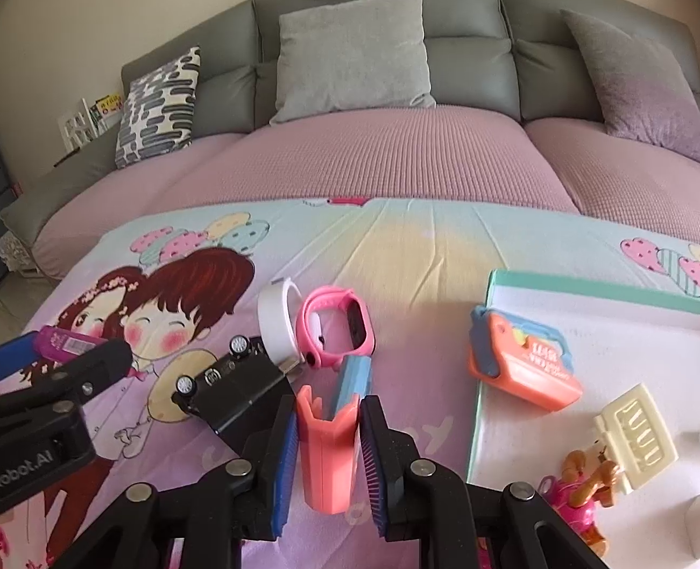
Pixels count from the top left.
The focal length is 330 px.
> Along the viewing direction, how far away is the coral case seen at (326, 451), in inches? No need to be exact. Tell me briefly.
Looking through the camera, the coral case seen at (326, 451) is about 4 in away.
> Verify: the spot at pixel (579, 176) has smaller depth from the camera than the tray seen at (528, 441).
Nope
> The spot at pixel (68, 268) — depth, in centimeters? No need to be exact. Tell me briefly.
The spot at pixel (68, 268) is at a depth of 75 cm.
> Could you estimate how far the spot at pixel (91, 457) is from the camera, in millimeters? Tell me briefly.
Relative to the camera, the spot at pixel (91, 457) sits at a depth of 63 mm.
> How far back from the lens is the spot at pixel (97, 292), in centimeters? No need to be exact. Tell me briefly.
Measured from the camera, the spot at pixel (97, 292) is 32 cm away.
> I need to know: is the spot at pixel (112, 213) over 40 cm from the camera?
Yep
